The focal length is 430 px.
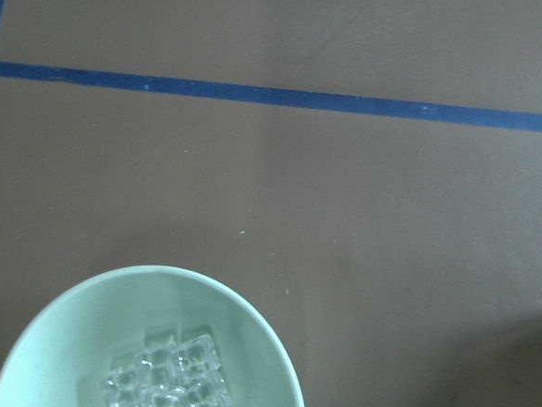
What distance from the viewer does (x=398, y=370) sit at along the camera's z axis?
0.226 meters

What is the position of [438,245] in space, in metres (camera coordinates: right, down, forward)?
(0.091, 0.023, 0.233)

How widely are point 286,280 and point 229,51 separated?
141 millimetres

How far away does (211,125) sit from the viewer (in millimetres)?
256

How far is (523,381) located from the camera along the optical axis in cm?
21.8

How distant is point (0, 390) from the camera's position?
0.659 ft

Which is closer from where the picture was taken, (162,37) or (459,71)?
(459,71)

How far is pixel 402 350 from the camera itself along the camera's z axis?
8.95 inches

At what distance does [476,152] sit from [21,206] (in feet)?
0.875

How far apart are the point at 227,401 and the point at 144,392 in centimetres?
4.3

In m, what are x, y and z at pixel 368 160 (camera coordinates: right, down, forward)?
(0.055, -0.024, 0.243)

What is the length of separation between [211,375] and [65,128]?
0.170 m

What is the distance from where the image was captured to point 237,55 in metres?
0.261

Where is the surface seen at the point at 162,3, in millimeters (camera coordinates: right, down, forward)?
(-68, -126, 272)

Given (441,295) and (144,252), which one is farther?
(144,252)

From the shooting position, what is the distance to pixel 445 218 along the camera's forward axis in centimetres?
23.4

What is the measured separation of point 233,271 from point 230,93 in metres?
0.105

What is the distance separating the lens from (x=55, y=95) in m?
0.271

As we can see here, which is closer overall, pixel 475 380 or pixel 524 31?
pixel 475 380

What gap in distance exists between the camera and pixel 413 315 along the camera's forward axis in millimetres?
229

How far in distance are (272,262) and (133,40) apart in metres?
0.162
